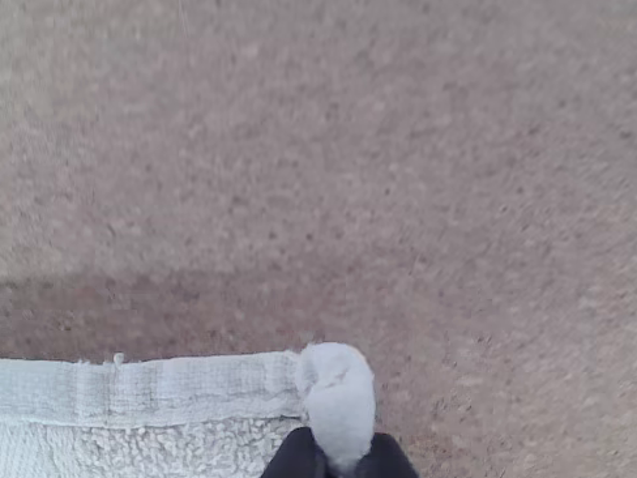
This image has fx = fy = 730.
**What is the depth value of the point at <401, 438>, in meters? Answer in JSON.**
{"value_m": 0.118}

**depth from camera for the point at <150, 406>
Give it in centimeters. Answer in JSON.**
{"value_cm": 10.3}

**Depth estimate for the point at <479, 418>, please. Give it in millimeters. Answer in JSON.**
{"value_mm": 118}

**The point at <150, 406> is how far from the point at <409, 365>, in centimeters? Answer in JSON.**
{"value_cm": 4.3}

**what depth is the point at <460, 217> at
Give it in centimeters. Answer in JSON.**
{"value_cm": 11.8}

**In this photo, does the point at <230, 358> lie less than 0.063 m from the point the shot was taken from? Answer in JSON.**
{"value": false}

